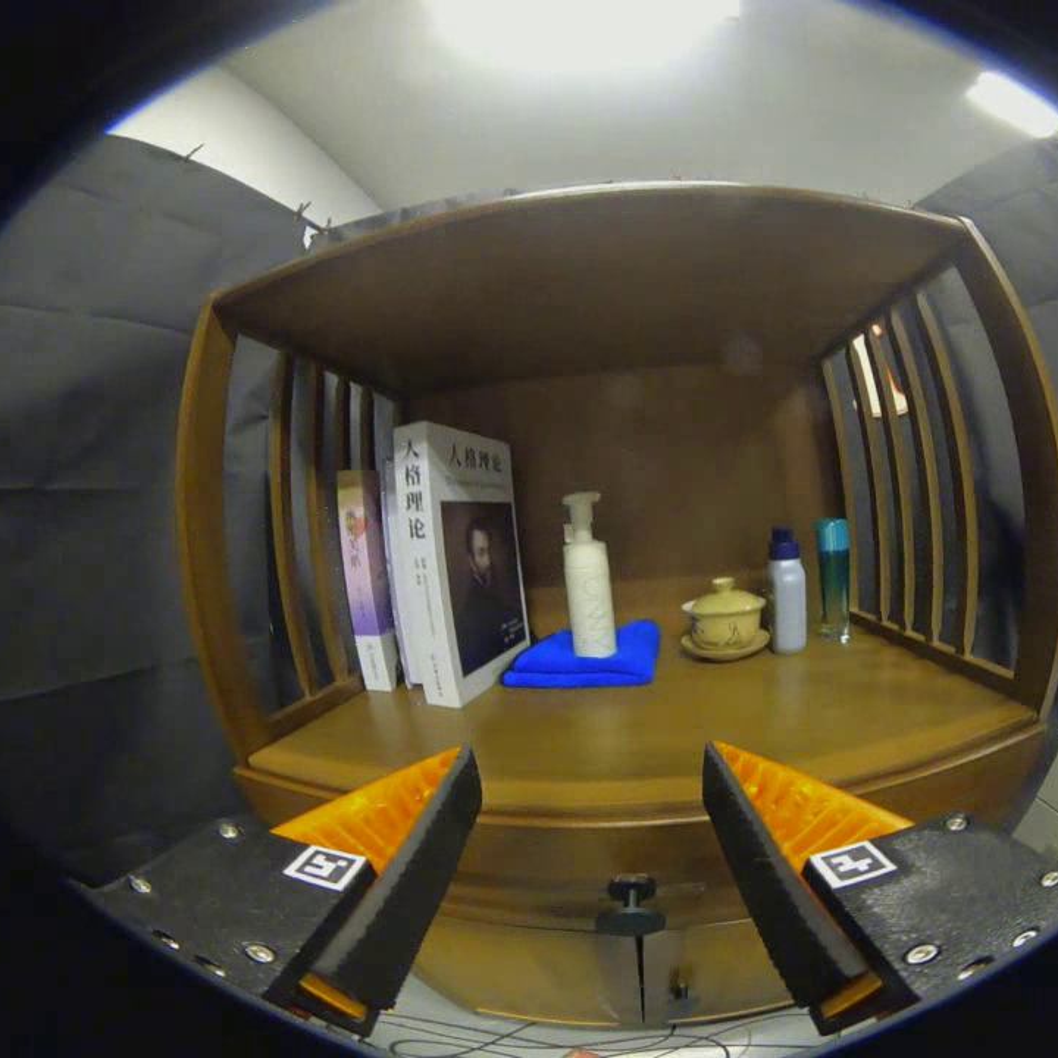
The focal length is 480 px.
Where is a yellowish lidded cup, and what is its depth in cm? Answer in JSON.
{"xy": [725, 617], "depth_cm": 42.2}
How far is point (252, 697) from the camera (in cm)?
27.3
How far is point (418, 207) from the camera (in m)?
0.948
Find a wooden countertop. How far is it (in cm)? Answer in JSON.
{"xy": [648, 735], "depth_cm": 30.0}
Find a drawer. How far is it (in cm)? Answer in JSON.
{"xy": [575, 882], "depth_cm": 20.8}
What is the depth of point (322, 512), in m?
0.386
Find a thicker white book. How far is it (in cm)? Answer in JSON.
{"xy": [457, 581], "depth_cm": 39.5}
